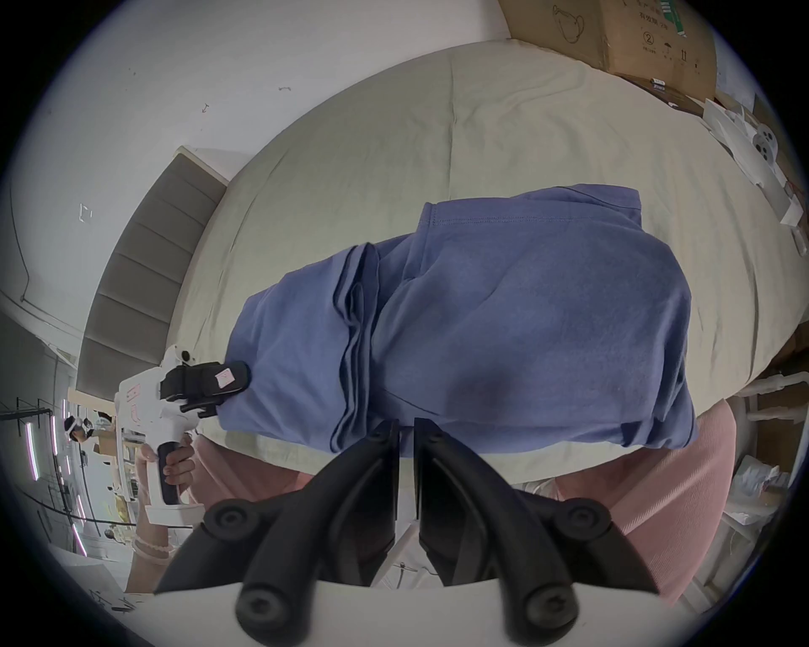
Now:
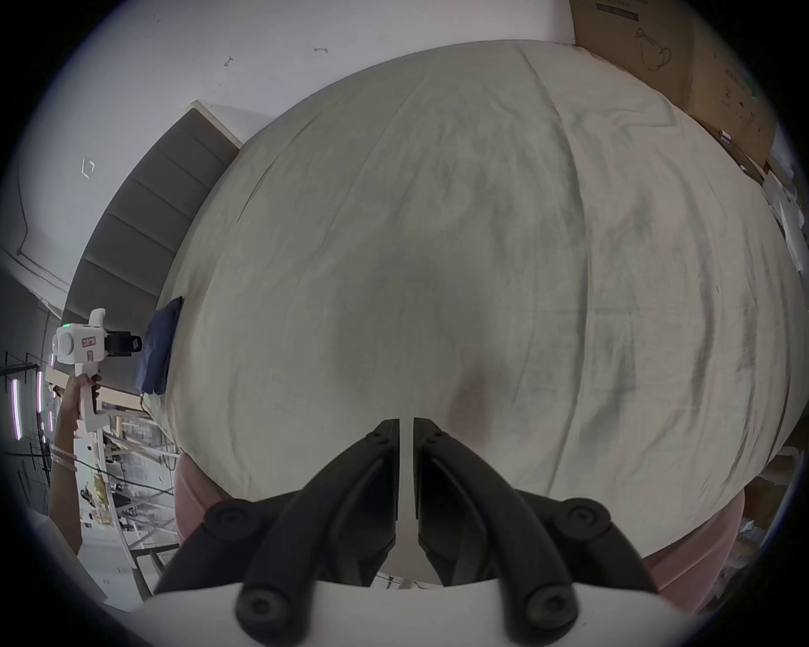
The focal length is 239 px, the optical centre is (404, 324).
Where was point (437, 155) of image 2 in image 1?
[361, 174]
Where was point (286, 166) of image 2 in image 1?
[265, 200]
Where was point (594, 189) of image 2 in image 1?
[467, 167]
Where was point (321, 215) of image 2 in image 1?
[289, 233]
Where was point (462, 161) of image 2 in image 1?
[376, 175]
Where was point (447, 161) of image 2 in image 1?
[367, 178]
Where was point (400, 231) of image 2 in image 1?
[334, 233]
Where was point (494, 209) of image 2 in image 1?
[390, 204]
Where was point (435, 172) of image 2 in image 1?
[358, 188]
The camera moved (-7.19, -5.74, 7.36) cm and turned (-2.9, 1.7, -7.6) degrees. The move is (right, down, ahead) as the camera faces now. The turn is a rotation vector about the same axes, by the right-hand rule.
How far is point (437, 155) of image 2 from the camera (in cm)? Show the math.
In image 1: (361, 174)
Lens distortion: too large to triangulate
Depth by eye ≈ 20.1 cm
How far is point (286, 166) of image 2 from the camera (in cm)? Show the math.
In image 1: (265, 200)
Lens distortion: too large to triangulate
Depth by eye ≈ 33.0 cm
